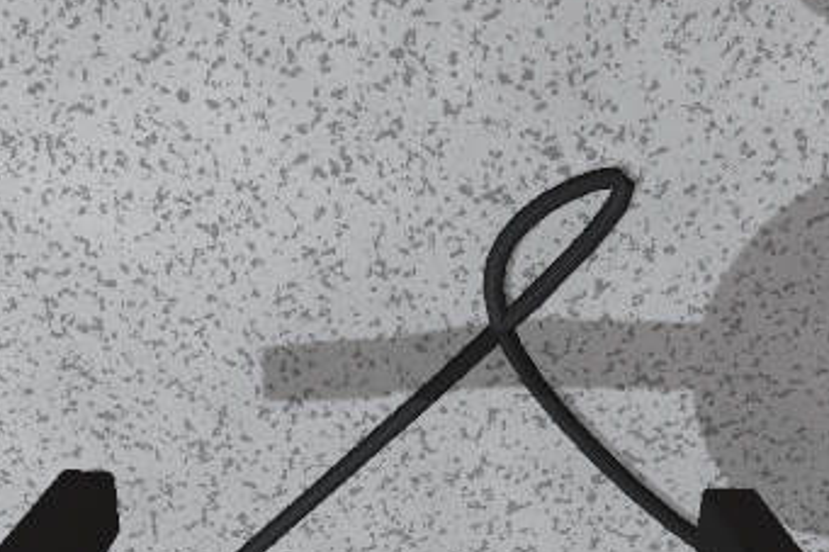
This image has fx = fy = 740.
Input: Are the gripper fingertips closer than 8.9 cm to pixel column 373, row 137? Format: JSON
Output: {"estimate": true}
